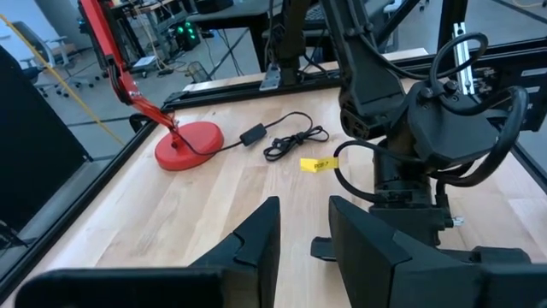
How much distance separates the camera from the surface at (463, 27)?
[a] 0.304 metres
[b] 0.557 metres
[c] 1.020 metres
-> [b]
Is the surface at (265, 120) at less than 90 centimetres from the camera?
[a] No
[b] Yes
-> [b]
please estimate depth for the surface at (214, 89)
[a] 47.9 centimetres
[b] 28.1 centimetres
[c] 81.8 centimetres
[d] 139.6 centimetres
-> [c]
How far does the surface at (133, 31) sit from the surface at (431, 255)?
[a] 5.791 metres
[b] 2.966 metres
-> [a]
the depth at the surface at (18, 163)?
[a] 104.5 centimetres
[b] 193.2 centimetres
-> [b]
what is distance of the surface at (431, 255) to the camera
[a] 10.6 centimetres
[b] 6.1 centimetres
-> [b]
